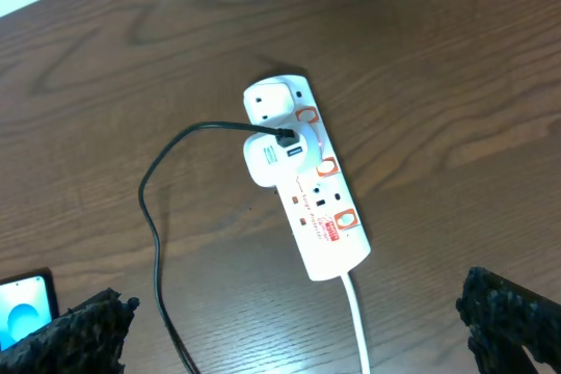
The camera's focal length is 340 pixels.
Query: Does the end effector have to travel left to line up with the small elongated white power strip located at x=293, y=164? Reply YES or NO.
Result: NO
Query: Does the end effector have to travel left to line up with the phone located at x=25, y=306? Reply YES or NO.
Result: YES
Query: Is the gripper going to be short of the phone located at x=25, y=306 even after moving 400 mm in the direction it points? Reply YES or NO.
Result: NO
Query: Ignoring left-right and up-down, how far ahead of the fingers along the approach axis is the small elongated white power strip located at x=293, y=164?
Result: 8 in
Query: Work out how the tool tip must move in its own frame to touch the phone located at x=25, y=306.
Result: left 11 in; down 8 in; forward 8 in
